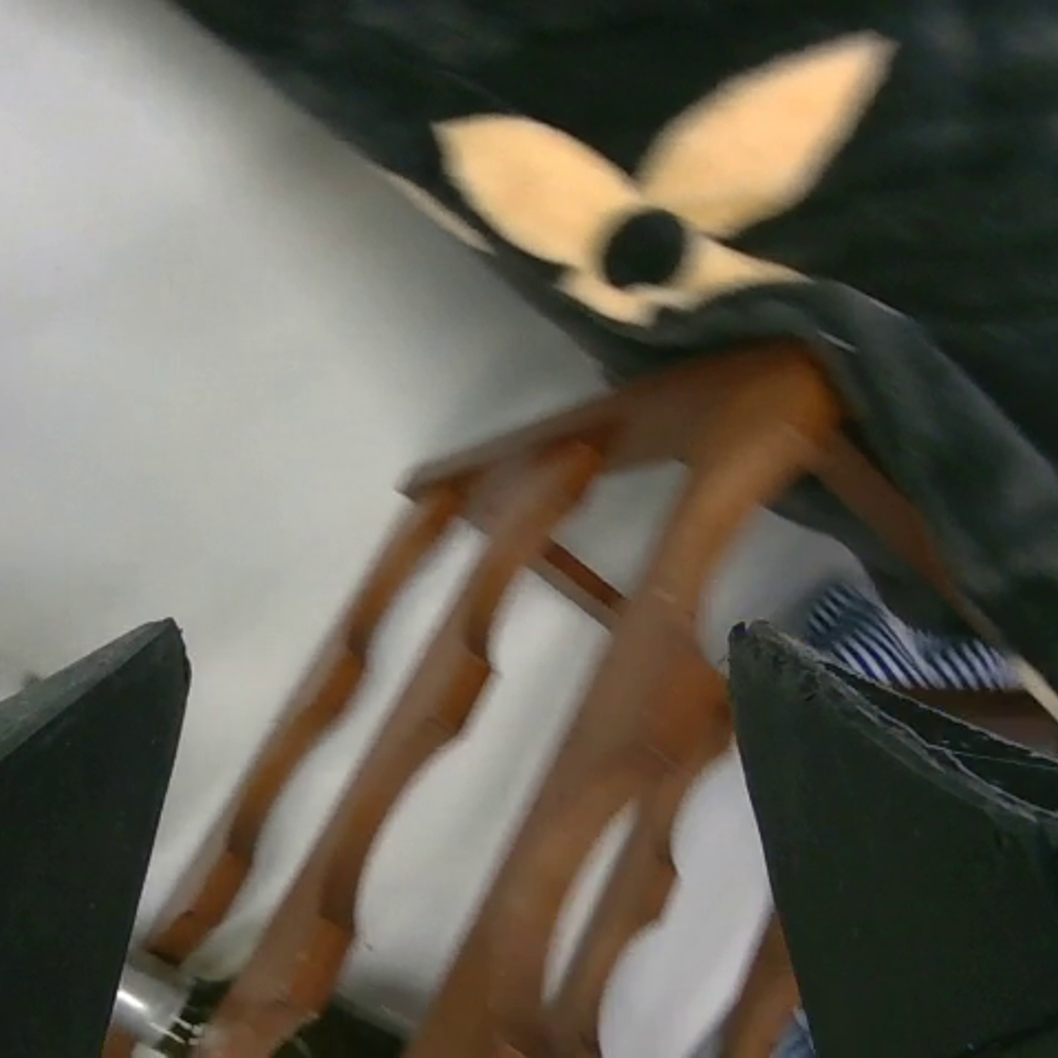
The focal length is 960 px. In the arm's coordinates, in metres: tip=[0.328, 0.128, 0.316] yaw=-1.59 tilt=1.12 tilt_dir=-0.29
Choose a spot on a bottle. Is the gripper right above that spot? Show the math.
Bottle: at (168, 1001)
Going straight down, the gripper lands at: (113, 671)
Offset right in the image ~ 0.020 m
Offset up in the image ~ -0.127 m
Image right, in the arm's axes = (cos(yaw), sin(yaw)) = (cos(-1.59), sin(-1.59)) = (-0.019, -1.000)
Image up, in the arm's axes = (-sin(yaw), cos(yaw)) = (1.000, -0.019)
Move = offset right * image right + offset up * image up = 0.020 * (-0.019, -1.000) + (-0.127) * (1.000, -0.019) = (-0.127, -0.018) m
Goal = tip + move = (0.328, 0.128) + (-0.127, -0.018) = (0.201, 0.110) m
Distance to move = sqrt((-0.127)**2 + (-0.018)**2) = 0.128 m
Lined up (within 0.02 m)? 0.128 >= 0.02, so no
